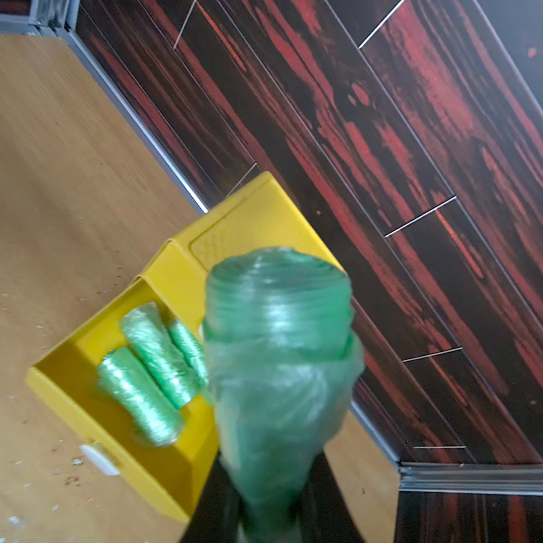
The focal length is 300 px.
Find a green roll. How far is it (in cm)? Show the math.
Position in the image: (126, 381)
Opposite edges: (103, 357), (178, 436)
Apparent span = √((178 - 103)² + (436 - 357)²) = 109 px
Physical span ≈ 10.8 cm
Distance from the camera = focal length × physical span / apparent span = 300 × 10.8 / 109 = 29.7 cm
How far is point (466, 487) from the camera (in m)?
0.62
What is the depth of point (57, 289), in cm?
39.8
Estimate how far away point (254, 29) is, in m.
0.46
